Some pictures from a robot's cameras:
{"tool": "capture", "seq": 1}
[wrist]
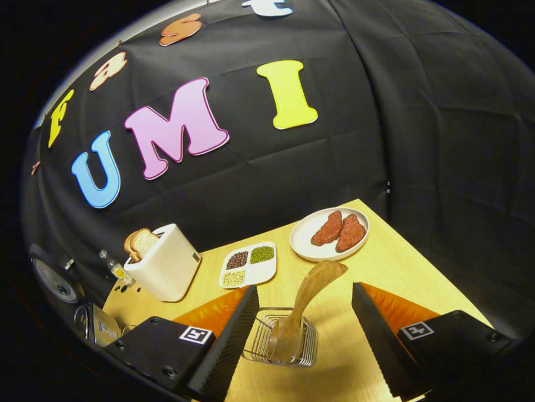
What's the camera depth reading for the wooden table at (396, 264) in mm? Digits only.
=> 285
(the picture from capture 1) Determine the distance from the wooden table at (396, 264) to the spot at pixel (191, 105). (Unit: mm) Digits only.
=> 774
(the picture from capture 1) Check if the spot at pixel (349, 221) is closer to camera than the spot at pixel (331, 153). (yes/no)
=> Yes
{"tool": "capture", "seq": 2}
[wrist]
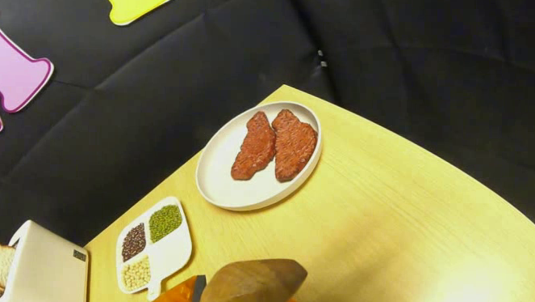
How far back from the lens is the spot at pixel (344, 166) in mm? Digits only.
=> 310
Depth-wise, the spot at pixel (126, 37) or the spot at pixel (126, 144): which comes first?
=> spot at pixel (126, 37)
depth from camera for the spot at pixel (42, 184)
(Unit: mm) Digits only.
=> 420
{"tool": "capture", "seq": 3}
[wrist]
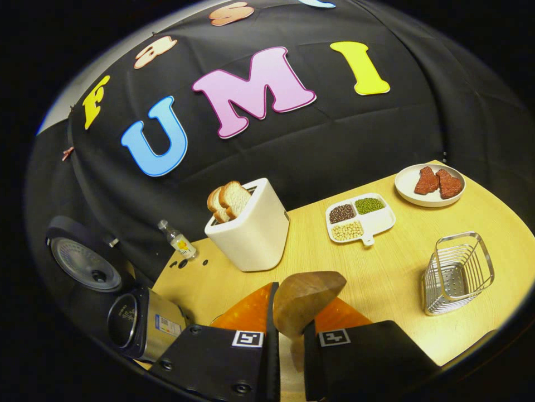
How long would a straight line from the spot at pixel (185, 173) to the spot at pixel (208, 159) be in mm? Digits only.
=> 116
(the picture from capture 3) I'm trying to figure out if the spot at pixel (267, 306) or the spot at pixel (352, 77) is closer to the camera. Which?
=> spot at pixel (267, 306)
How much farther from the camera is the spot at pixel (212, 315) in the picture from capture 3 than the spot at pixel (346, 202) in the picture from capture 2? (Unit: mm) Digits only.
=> 57
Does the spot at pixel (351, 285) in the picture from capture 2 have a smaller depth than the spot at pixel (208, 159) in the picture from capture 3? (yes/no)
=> Yes
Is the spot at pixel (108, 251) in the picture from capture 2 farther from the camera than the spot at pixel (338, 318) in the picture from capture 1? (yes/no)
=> Yes
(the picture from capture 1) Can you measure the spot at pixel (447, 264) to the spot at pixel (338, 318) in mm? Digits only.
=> 688
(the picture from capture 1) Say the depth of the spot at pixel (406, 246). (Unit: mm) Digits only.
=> 311
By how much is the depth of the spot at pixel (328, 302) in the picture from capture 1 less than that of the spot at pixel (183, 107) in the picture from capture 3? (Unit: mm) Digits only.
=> 231
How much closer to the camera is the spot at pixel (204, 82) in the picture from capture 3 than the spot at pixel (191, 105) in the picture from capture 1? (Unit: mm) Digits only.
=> 82
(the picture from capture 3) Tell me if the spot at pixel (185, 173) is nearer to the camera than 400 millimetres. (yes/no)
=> No
